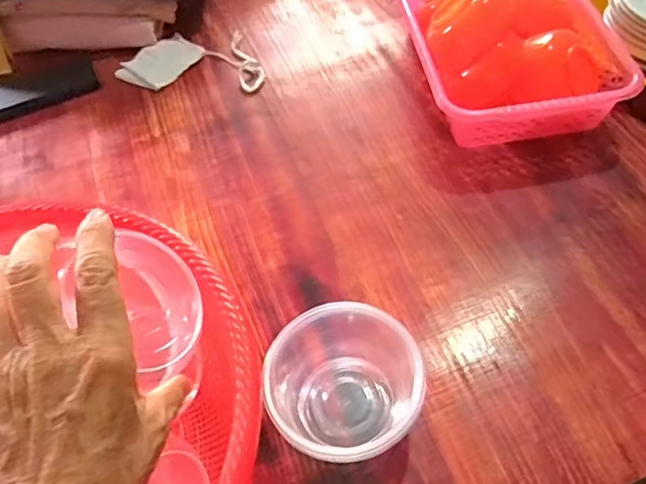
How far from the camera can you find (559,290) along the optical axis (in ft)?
1.668

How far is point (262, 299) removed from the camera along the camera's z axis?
1.766 ft

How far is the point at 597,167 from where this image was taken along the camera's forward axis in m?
0.594

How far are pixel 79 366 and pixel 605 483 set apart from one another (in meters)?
0.382

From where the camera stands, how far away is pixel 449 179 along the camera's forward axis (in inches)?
23.71

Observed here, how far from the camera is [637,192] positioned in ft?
1.888

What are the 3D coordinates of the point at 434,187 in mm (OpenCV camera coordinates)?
(118, -57, 598)

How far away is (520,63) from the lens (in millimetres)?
584

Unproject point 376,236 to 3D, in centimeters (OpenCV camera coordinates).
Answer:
(5.4, -0.6, 56.7)

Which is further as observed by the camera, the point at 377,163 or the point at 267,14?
the point at 267,14

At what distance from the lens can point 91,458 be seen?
0.237m

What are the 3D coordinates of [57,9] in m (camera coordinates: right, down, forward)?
(-0.336, -0.297, 0.751)

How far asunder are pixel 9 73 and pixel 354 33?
443mm

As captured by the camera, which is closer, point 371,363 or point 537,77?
point 371,363

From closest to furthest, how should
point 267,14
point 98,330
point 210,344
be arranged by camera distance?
point 98,330, point 210,344, point 267,14

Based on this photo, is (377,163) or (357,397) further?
(377,163)

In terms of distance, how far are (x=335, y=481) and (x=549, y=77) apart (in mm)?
436

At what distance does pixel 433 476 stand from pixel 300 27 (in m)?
0.596

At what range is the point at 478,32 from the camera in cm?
60.2

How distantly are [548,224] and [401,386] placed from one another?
0.233 meters

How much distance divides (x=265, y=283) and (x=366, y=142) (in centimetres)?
20.8

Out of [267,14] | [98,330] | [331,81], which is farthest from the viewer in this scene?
[267,14]

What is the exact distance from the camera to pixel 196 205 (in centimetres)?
61.3
